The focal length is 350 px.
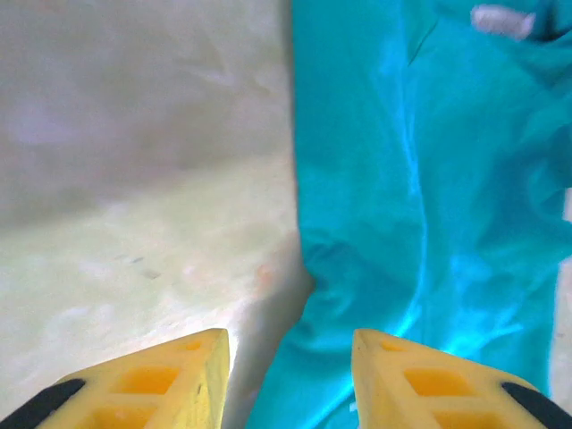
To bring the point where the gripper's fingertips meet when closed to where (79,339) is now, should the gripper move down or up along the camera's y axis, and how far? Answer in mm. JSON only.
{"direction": "down", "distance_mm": 20}

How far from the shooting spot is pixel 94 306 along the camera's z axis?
139mm

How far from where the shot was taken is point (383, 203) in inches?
5.89

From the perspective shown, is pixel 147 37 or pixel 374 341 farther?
pixel 147 37

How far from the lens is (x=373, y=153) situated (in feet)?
0.480

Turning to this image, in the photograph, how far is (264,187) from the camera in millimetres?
159

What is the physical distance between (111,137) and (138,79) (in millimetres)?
25

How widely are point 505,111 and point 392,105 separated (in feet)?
0.280

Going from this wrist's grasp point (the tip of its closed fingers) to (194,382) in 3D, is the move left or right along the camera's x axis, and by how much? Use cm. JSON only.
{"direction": "left", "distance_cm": 1.8}

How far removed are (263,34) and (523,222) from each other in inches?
6.70

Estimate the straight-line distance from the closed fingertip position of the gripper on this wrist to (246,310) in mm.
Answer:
73

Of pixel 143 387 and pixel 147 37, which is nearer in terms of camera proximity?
pixel 143 387

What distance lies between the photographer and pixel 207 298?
15.6 centimetres

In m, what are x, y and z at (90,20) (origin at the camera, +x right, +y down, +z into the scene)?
(-0.071, -0.071, 0.126)

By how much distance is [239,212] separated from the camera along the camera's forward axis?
15.6 cm

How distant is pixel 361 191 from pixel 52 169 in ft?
0.394

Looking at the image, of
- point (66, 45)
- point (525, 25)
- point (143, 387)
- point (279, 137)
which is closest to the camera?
point (143, 387)

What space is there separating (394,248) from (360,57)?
0.262ft

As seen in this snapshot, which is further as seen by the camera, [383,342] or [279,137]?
[279,137]

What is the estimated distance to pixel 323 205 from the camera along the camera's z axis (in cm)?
15.4

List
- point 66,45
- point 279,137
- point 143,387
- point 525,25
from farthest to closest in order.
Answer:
1. point 525,25
2. point 279,137
3. point 66,45
4. point 143,387

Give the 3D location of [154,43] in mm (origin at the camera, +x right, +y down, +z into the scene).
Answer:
(-51, -66, 135)

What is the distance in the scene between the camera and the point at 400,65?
14.9cm

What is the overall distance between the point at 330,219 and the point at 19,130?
122 millimetres

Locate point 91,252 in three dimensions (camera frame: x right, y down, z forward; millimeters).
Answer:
(-76, 15, 136)

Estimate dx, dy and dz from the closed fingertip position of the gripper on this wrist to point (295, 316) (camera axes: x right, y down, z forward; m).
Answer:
(0.004, 0.021, 0.079)

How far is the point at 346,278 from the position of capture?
14.8 centimetres
